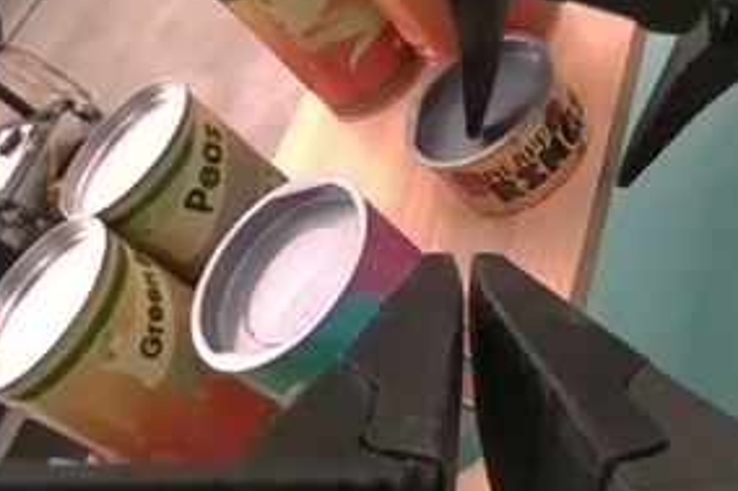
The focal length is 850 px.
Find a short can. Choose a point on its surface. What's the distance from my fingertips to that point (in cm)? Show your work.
Where the fingertips would meet: pixel (465, 290), depth ~ 11.0 cm
Short can: pixel (510, 164), depth ~ 30.0 cm
Ahead = object depth - fingertip depth = 30.0 - 11.0 = 19.0 cm
Right of the fingertips ~ 3.4 cm
Down from the fingertips ~ -1.1 cm
Total distance = sqrt(ahead**2 + right**2 + down**2) = sqrt(19.0**2 + 3.4**2 + (-1.1)**2) = 19.3 cm
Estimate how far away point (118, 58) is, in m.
3.723
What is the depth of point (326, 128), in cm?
43.4
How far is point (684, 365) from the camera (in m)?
0.397
